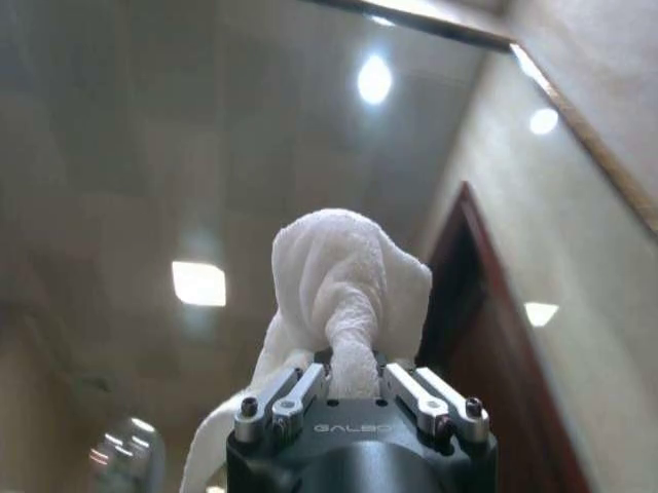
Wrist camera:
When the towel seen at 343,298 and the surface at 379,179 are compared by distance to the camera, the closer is the towel seen at 343,298.
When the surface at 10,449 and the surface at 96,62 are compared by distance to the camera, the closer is the surface at 96,62.
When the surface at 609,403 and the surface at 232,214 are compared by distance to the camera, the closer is the surface at 609,403.
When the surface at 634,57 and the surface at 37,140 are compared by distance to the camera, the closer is the surface at 634,57.
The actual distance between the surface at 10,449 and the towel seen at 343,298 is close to 2.105 meters.
